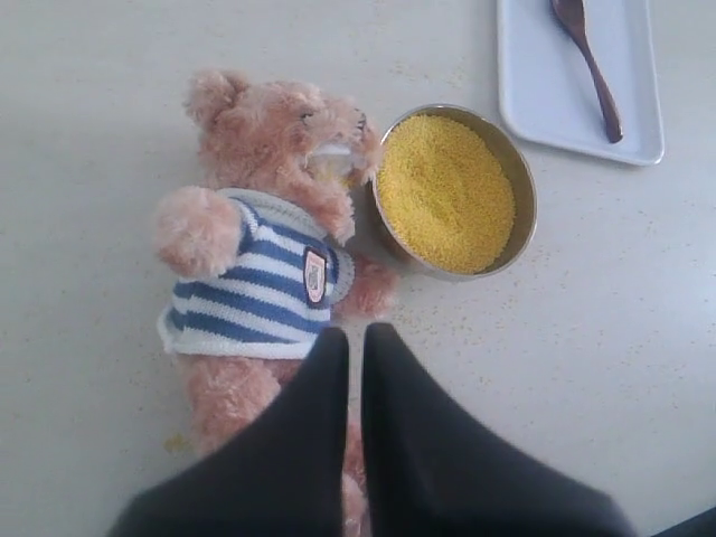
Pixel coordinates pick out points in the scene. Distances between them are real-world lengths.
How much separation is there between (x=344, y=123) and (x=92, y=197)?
0.630 feet

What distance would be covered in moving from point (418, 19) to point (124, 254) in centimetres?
35.0

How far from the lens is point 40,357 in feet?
1.18

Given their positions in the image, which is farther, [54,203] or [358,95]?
[358,95]

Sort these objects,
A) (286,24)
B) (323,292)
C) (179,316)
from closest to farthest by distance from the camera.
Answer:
1. (179,316)
2. (323,292)
3. (286,24)

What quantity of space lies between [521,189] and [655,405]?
0.23m

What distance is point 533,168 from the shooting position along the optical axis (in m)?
0.53

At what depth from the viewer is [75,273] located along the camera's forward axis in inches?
14.96

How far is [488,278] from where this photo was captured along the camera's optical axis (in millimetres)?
481

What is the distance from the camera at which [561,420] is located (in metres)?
0.46

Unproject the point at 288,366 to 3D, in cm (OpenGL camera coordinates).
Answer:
(-4.0, -7.2, -32.5)

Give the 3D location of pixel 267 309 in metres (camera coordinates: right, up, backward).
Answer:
(-0.050, -0.038, -0.315)

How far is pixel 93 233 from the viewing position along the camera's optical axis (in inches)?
15.39

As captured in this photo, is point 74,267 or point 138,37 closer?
point 74,267

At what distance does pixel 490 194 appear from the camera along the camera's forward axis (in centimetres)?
45.4

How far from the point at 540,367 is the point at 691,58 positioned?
43.7cm

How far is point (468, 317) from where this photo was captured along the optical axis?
0.46 m

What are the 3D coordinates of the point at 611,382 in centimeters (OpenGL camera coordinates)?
(22.5, -12.2, -49.0)

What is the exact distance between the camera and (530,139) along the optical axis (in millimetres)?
534

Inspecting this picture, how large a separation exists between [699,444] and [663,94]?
367 millimetres

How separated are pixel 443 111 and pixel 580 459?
0.31 meters

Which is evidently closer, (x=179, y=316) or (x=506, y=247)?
(x=179, y=316)

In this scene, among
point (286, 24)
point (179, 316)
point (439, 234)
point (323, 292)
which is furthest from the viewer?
point (286, 24)
